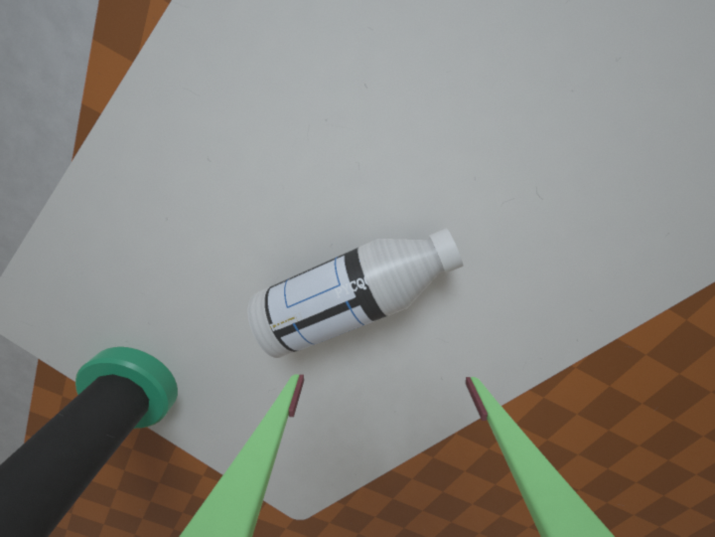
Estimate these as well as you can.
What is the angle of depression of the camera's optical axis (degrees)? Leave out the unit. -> 67
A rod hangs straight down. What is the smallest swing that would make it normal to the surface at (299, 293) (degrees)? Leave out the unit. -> 49
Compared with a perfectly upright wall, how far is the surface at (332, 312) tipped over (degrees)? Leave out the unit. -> 86
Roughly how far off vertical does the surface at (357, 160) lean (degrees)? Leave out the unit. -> 90
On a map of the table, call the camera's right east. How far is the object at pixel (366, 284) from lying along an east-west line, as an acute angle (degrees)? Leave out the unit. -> 26
